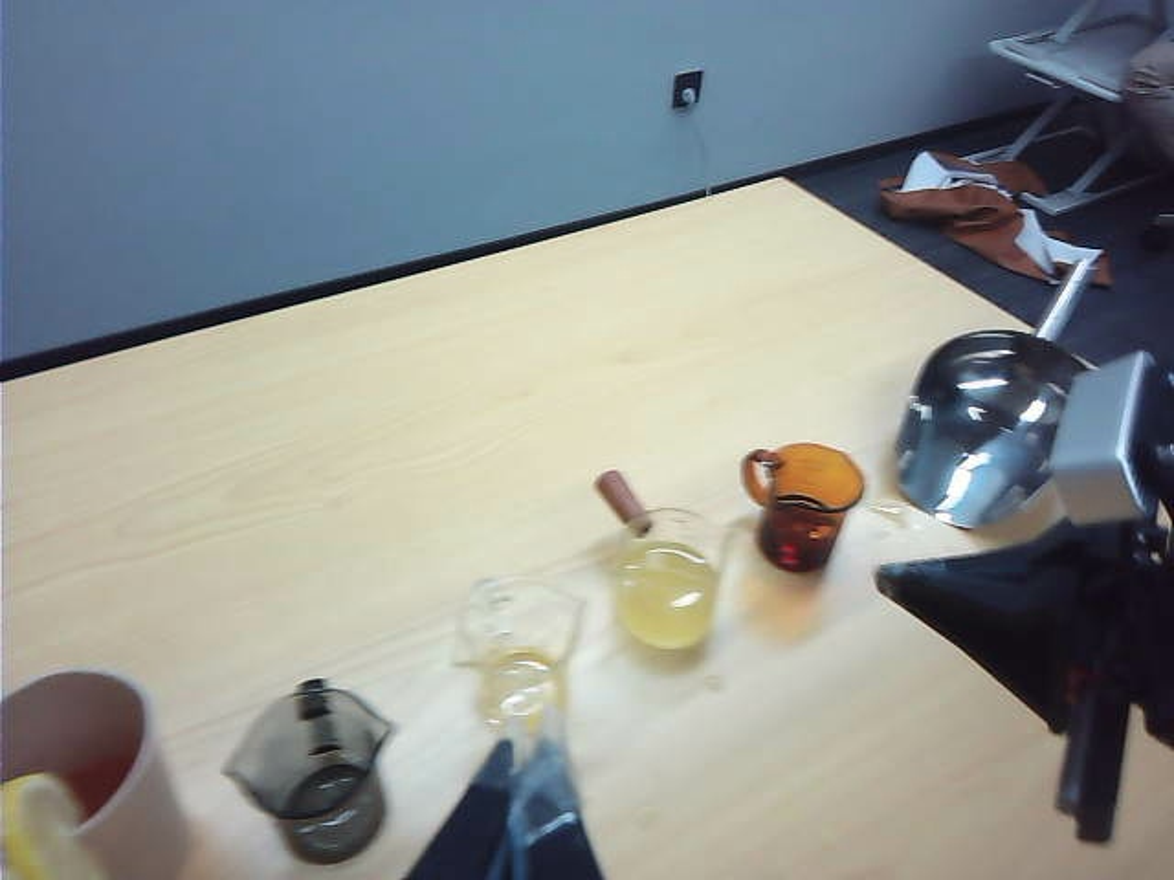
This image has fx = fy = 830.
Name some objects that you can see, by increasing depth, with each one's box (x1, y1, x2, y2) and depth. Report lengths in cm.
- yellow object: [2, 774, 106, 880]; 28.3 cm
- pink cup: [0, 671, 189, 880]; 35.7 cm
- gray glass pitcher: [224, 678, 394, 864]; 40.3 cm
- clear glass beaker: [455, 576, 581, 724]; 47.9 cm
- yellow object: [616, 539, 717, 649]; 48.5 cm
- amber glass mug: [741, 444, 864, 572]; 50.7 cm
- stainless steel saucepan: [897, 258, 1095, 528]; 60.2 cm
- brown cloth: [879, 152, 1112, 286]; 266.2 cm
- gray folding chair: [969, 0, 1168, 214]; 275.9 cm

